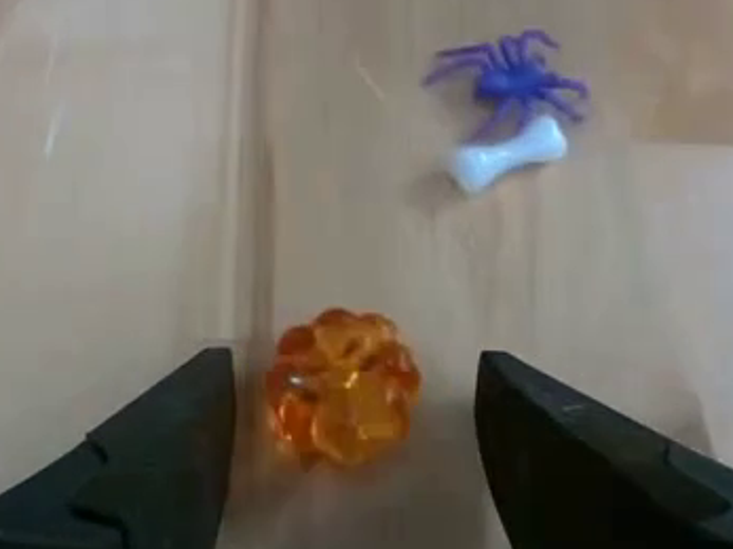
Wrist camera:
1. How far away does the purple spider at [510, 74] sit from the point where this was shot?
15.1 cm.
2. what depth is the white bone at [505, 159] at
13.8 cm.
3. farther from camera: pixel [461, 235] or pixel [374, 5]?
Pixel [374, 5].
